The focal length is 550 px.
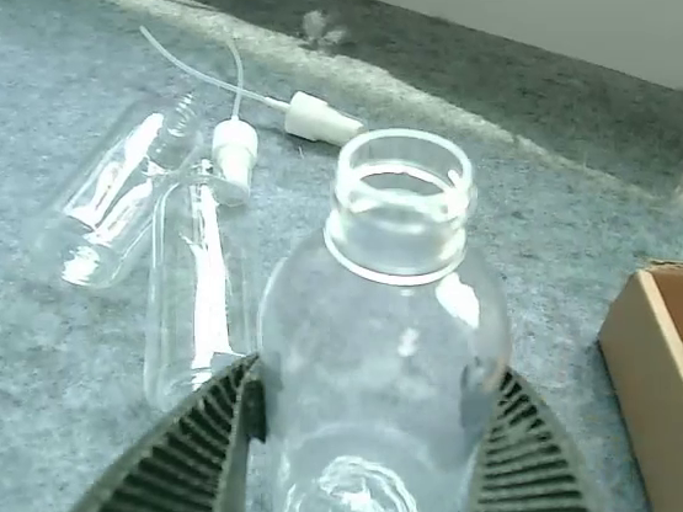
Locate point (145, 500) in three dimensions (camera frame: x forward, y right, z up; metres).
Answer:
(0.081, -0.028, -0.036)

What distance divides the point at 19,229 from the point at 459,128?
0.235 meters

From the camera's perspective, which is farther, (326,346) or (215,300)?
(215,300)

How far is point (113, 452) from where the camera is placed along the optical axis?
18.2cm

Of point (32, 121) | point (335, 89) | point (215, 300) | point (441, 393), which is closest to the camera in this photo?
point (441, 393)

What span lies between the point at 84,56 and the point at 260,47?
110mm

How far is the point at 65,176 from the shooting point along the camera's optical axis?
0.272m

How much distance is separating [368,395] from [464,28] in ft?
1.236

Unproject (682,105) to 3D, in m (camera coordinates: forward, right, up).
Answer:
(0.362, 0.222, 0.098)

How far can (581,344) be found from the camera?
226 mm

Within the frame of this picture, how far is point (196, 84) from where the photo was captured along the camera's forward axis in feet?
1.109

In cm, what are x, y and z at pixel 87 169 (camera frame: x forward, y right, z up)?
(27.7, -12.6, 4.3)

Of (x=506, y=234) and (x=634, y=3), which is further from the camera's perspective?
(x=634, y=3)

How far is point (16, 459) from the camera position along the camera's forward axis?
0.177 m

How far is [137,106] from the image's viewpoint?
31.8cm

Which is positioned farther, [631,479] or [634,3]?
[634,3]

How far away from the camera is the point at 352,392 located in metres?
0.107

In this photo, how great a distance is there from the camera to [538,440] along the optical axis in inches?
3.78

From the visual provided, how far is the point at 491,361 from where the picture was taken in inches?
4.30

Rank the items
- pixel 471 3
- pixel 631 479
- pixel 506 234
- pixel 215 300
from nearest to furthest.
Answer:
pixel 631 479 < pixel 215 300 < pixel 506 234 < pixel 471 3

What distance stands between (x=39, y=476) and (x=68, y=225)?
11.5 cm

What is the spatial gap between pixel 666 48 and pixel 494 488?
378 millimetres

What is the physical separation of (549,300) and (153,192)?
19.0 cm
